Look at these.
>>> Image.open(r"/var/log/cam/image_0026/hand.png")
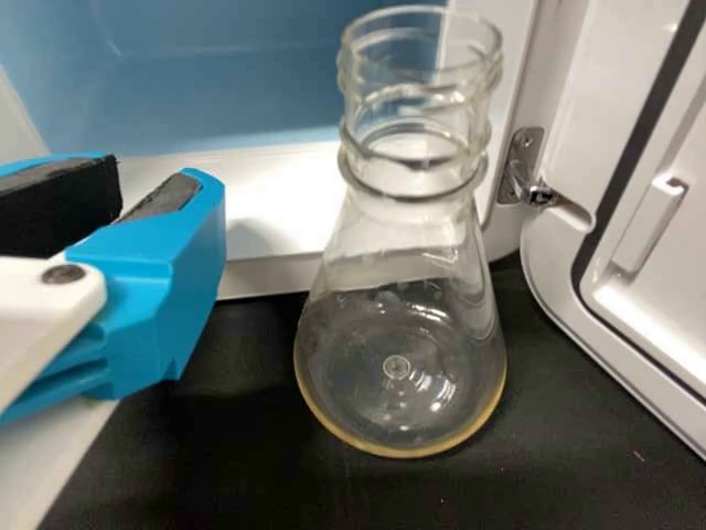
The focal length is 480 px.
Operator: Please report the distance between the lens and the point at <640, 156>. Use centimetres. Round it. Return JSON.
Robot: {"estimate_cm": 15}
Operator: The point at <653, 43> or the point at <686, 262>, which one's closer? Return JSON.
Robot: {"estimate": "point at <653, 43>"}
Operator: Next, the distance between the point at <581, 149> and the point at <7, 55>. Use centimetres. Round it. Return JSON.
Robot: {"estimate_cm": 26}
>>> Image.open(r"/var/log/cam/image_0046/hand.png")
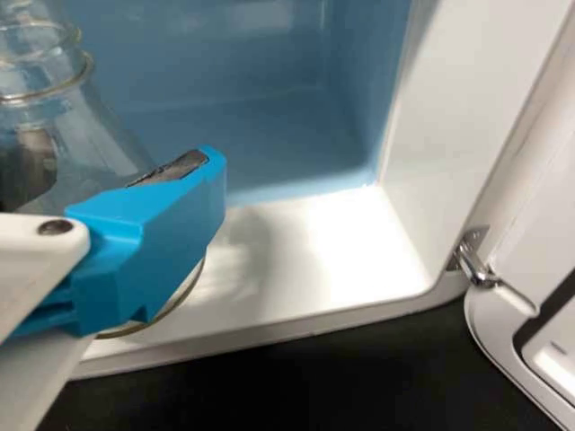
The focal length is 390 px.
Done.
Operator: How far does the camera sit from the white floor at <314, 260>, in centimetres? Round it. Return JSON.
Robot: {"estimate_cm": 21}
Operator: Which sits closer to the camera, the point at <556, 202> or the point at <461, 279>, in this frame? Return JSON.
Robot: {"estimate": "point at <556, 202>"}
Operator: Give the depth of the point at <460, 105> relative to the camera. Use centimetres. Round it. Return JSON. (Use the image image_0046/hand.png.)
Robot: {"estimate_cm": 16}
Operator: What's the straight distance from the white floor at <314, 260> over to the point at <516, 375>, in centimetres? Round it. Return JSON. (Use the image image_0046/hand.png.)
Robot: {"estimate_cm": 11}
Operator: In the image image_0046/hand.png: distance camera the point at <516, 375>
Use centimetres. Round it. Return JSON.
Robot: {"estimate_cm": 20}
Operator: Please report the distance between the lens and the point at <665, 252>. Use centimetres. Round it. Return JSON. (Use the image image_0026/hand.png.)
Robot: {"estimate_cm": 16}
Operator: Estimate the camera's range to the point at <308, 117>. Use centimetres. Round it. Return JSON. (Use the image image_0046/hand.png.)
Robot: {"estimate_cm": 29}
